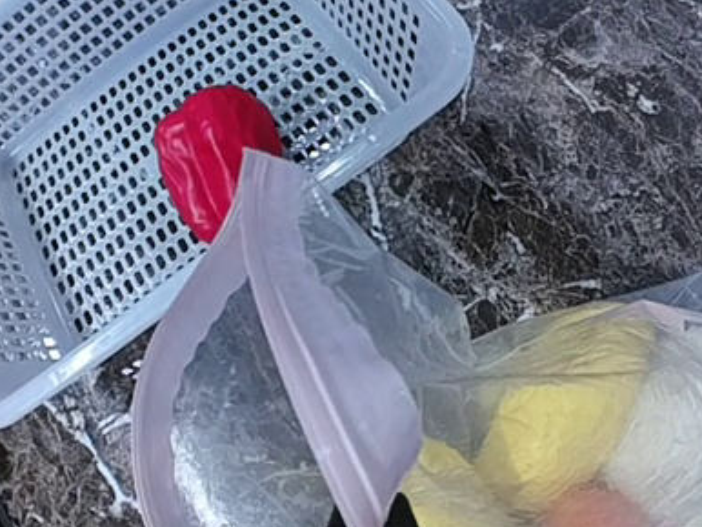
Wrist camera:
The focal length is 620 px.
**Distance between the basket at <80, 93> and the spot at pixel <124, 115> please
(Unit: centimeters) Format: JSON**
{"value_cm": 4.8}

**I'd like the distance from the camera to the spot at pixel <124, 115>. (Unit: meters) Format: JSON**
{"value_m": 0.431}

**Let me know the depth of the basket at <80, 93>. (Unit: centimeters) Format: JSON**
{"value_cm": 44.0}

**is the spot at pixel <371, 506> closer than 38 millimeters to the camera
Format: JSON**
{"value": false}

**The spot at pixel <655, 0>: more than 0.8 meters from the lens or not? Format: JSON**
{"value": false}

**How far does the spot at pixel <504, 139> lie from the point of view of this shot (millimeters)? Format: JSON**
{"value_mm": 382}

